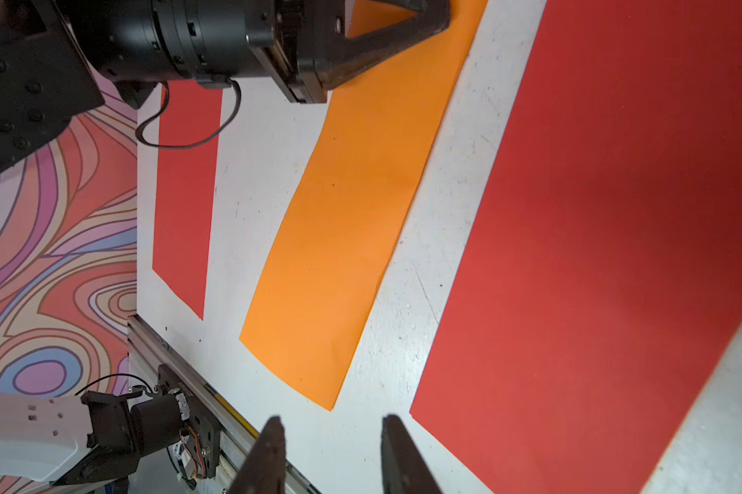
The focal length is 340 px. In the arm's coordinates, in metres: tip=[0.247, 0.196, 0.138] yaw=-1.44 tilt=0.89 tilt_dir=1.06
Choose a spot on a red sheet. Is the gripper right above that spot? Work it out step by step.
Red sheet: pixel (632, 201)
Where the gripper would land: (506, 345)
Offset right in the picture ≈ 0.053 m
Offset up in the picture ≈ 0.069 m
Picture right, in the arm's axes = (cos(yaw), sin(yaw)) = (cos(-1.44), sin(-1.44)) = (0.130, -0.991)
Picture up, in the arm's axes = (-sin(yaw), cos(yaw)) = (0.991, 0.130)
Move = offset right * picture right + offset up * picture up = 0.053 * (0.130, -0.991) + 0.069 * (0.991, 0.130) = (0.075, -0.044) m
Goal = tip + move = (0.247, 0.196) + (0.075, -0.044) = (0.322, 0.152) m
Length of the move = sqrt(0.075^2 + (-0.044)^2) = 0.087 m
Lined up (within 0.02 m)? 0.087 >= 0.02, so no
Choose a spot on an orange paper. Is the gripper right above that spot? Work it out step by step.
Orange paper: pixel (358, 188)
Where the gripper would land: (506, 345)
Offset right in the picture ≈ -0.105 m
Offset up in the picture ≈ 0.091 m
Picture right, in the arm's axes = (cos(yaw), sin(yaw)) = (cos(-1.44), sin(-1.44)) = (0.130, -0.991)
Picture up, in the arm's axes = (-sin(yaw), cos(yaw)) = (0.991, 0.130)
Move = offset right * picture right + offset up * picture up = -0.105 * (0.130, -0.991) + 0.091 * (0.991, 0.130) = (0.077, 0.116) m
Goal = tip + move = (0.247, 0.196) + (0.077, 0.116) = (0.324, 0.312) m
Length of the move = sqrt(0.077^2 + 0.116^2) = 0.139 m
Lined up (within 0.02 m)? 0.139 >= 0.02, so no
